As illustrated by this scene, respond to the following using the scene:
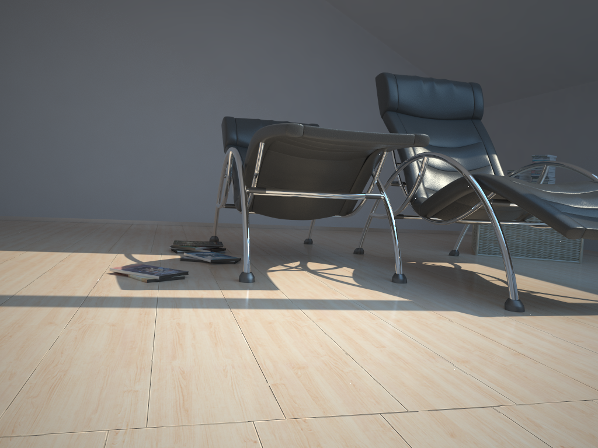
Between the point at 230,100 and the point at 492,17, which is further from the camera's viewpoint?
the point at 230,100

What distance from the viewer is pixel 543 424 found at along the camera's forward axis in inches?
39.3

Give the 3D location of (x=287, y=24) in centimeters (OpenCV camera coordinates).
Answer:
(-13, -215, 559)

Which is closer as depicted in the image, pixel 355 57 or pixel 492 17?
pixel 492 17

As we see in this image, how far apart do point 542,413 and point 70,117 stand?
16.8ft

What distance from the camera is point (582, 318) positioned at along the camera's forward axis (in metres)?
1.96

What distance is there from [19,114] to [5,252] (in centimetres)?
266

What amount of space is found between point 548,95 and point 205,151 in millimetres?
3470

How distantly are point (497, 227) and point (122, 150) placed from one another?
13.6 feet

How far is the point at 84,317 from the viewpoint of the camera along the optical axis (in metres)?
1.62

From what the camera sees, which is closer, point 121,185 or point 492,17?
point 492,17

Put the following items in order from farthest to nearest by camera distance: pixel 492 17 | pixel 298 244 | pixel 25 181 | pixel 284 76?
pixel 284 76, pixel 25 181, pixel 492 17, pixel 298 244

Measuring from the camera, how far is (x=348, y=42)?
578 cm

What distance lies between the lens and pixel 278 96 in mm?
5632

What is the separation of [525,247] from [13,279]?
3375 mm

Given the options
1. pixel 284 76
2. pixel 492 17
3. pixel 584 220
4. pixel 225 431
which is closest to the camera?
pixel 225 431

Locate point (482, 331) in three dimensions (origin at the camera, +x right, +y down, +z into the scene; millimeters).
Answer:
(596, 350, 1681)

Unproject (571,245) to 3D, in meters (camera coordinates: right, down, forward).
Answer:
(2.00, 0.16, 3.81)

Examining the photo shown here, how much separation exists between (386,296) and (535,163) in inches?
58.6

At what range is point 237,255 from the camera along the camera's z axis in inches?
129

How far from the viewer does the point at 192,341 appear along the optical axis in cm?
142

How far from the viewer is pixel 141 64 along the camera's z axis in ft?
17.3

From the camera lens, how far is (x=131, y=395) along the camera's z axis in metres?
1.04
